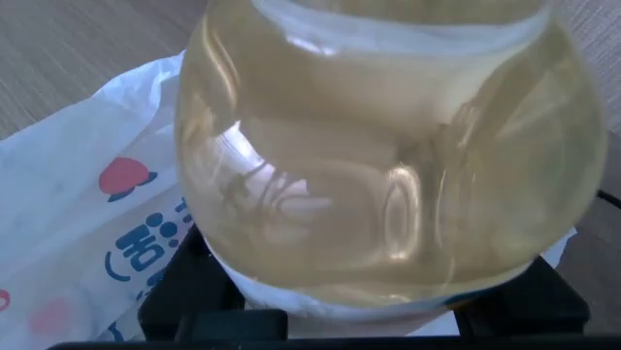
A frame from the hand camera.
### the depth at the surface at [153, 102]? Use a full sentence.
The depth at the surface at [153, 102] is 7.2 in.

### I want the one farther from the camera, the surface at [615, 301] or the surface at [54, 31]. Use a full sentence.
When the surface at [615, 301] and the surface at [54, 31] are compared by camera distance, the farther is the surface at [54, 31].

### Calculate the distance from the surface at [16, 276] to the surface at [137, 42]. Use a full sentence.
The estimated distance from the surface at [137, 42] to the surface at [16, 276] is 7.9 in.

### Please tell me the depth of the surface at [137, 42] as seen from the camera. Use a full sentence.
The range from the camera to the surface at [137, 42] is 10.6 in.

